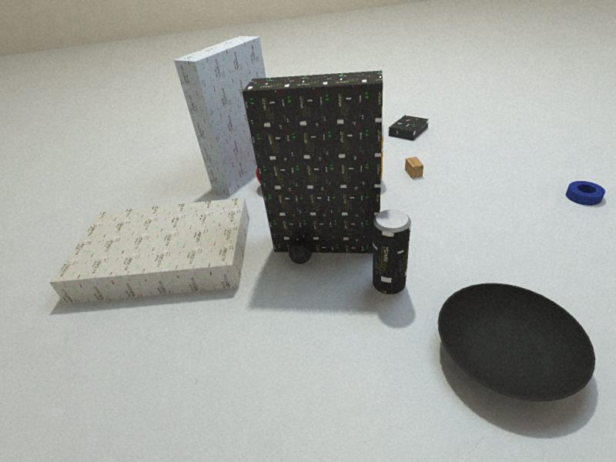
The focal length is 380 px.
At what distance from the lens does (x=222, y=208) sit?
2.471ft

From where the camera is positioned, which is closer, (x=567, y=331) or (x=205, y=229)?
(x=567, y=331)

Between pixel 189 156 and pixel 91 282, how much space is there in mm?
544

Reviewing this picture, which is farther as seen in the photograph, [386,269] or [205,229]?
[205,229]

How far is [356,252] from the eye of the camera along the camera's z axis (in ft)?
2.256

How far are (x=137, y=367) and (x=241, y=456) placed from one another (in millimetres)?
210

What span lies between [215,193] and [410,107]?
27.55 inches

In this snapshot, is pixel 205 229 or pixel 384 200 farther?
pixel 384 200

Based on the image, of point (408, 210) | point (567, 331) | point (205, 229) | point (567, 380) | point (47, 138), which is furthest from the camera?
point (47, 138)

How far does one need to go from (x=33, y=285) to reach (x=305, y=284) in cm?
51.2

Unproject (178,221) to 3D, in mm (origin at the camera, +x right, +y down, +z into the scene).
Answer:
(-251, -19, 732)

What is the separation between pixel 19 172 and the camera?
3.659 feet

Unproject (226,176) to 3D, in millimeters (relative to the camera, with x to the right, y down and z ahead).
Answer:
(-185, -124, 863)

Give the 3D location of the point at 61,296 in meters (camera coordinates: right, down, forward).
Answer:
(-0.421, 0.113, 0.648)

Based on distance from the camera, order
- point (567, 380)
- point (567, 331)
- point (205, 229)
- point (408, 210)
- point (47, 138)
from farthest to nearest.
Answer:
point (47, 138), point (408, 210), point (205, 229), point (567, 331), point (567, 380)

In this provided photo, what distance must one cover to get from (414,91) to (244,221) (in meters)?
0.895

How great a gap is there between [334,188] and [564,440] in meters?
0.428

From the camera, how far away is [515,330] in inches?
20.66

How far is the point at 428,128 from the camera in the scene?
1.073 metres

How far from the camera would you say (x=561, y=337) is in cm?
49.3

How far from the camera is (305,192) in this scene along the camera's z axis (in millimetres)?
621

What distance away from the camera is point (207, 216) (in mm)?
735

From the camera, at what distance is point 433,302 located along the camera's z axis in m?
0.583
